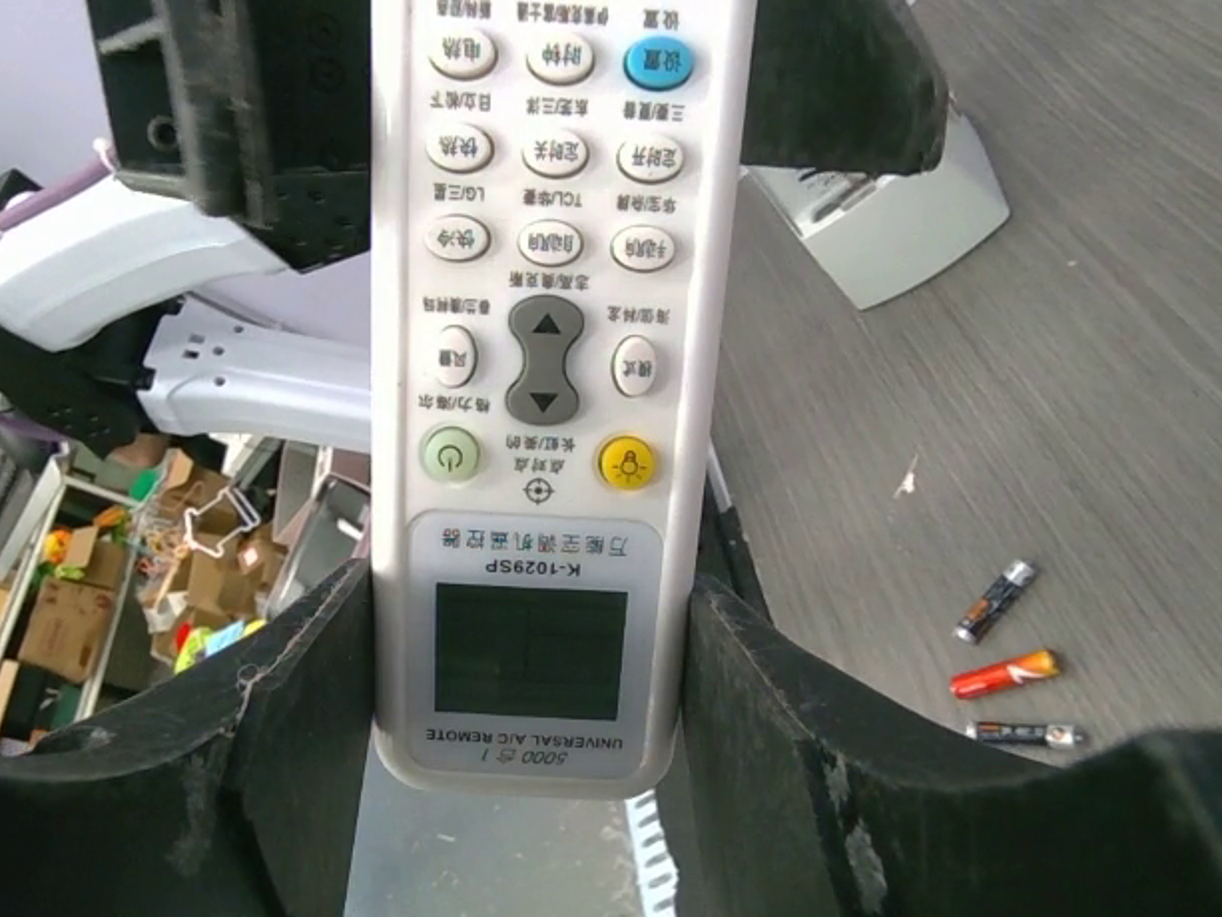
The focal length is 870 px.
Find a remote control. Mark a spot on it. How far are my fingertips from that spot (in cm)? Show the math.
Where the fingertips would meet: at (531, 579), depth ≈ 14.9 cm
Remote control: at (559, 108), depth ≈ 11.2 cm
Forward = object depth - fingertip depth = 11.2 - 14.9 = -3.7 cm
Right of the fingertips ≈ 0.4 cm
Down from the fingertips ≈ -6.5 cm
Distance = √(forward² + right² + down²) = √((-3.7)² + 0.4² + (-6.5)²) = 7.5 cm
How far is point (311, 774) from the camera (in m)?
0.102
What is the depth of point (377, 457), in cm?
12.5
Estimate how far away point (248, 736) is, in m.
0.080
